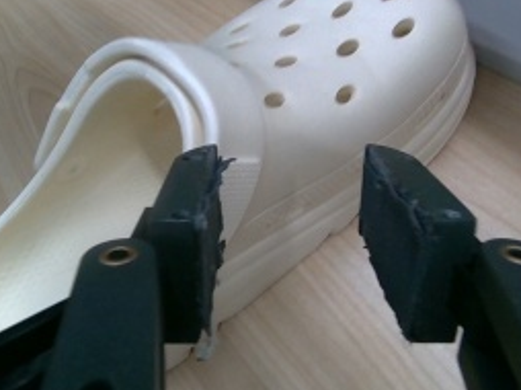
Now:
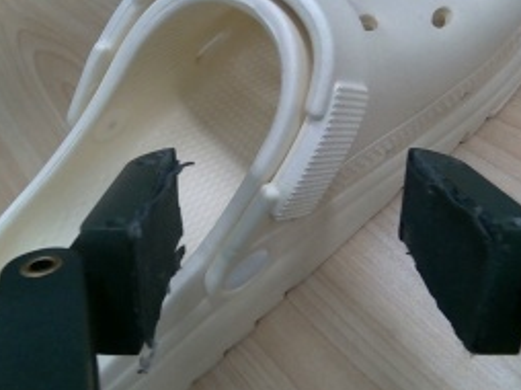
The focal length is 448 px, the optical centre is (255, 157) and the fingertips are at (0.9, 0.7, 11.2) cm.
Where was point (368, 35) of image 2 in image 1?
[267, 114]
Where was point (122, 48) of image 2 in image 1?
[77, 108]
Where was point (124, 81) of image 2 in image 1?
[80, 135]
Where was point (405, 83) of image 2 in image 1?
[306, 151]
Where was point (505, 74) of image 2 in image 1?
[424, 137]
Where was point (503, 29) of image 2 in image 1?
[402, 106]
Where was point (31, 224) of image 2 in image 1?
[2, 250]
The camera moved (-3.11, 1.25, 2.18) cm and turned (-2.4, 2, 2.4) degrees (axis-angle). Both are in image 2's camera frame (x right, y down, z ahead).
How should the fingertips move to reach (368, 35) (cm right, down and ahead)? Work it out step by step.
In image 1: (267, 114)
Lens distortion: small
Corrected for the turn = (267, 114) rotated by (2.4, -2, -2.4) degrees = (249, 95)
Parallax in x = 249 - 368 = -119 px
Pixels from centre = 249 - 255 = -6 px
Depth = (focal length * move right - pixels from centre * move ahead) / parallax = (448 * (-3.11) - (-6) * 2.18) / (-119) = (-1393.28 - (-13.08)) / (-119) = -1380.2 / (-119) = 11.6 cm
Right of the camera = (x - centre x) * depth / focal length = (368 - 255) * 11.6 / 448 = 2.9 cm
Down from the camera = (y - centre y) * depth / focal length = (35 - 157) * 11.6 / 448 = -3.2 cm
From the fingertips = (right, down, depth) - fingertips = (2.9, -3.2, 11.6) - (0.9, 0.7, 11.2) = (2.0, -3.9, 0.4) cm
Between the fingers? no
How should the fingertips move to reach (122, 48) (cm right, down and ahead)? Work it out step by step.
In image 1: (77, 108)
Lens distortion: small
Corrected for the turn = (77, 108) rotated by (2.4, -2, -2.4) degrees = (55, 96)
Parallax in x = 55 - 122 = -67 px
Pixels from centre = 55 - 255 = -200 px
Depth = (focal length * move right - pixels from centre * move ahead) / parallax = (448 * (-3.11) - (-200) * 2.18) / (-67) = (-1393.28 - (-436)) / (-67) = -957.28 / (-67) = 14.3 cm
Right of the camera = (x - centre x) * depth / focal length = (122 - 255) * 14.3 / 448 = -4.2 cm
Down from the camera = (y - centre y) * depth / focal length = (48 - 157) * 14.3 / 448 = -3.5 cm
From the fingertips = (right, down, depth) - fingertips = (-4.2, -3.5, 14.3) - (0.9, 0.7, 11.2) = (-5.1, -4.2, 3.1) cm
Between the fingers? no
